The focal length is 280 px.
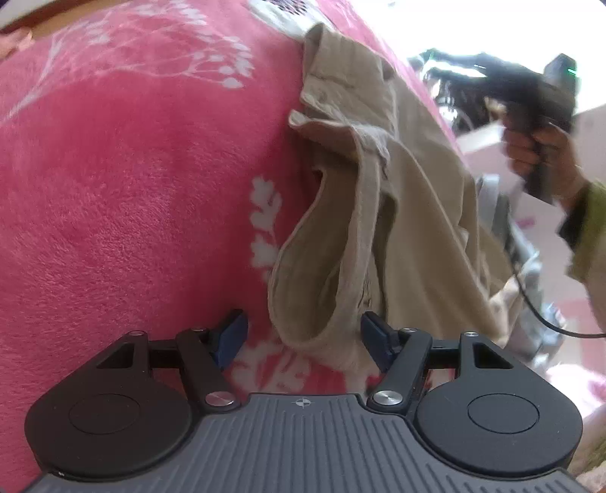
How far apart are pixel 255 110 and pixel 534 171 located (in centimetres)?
28.4

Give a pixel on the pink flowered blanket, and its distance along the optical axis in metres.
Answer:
(125, 197), 0.115 metres

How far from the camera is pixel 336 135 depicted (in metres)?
0.163

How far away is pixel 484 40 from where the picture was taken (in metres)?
1.635

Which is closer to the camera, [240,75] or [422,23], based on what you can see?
[240,75]

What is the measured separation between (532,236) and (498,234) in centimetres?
129.5

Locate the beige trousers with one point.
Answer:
(382, 212)

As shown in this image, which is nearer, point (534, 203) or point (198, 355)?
point (198, 355)

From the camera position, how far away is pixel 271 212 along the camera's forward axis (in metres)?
0.177

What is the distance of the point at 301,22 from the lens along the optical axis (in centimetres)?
29.4

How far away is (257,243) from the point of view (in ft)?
0.539

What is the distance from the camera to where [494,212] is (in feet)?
2.028

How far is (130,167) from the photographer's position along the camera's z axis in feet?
0.389

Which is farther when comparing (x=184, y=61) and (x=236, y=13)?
(x=236, y=13)

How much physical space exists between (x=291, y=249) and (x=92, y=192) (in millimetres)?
109

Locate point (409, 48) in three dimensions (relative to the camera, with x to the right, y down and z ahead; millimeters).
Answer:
(993, -1901, 2042)

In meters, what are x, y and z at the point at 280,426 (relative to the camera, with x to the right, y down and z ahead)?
(-0.005, 0.037, 0.050)

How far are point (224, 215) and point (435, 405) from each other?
0.138 m

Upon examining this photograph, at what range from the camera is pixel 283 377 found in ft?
0.502
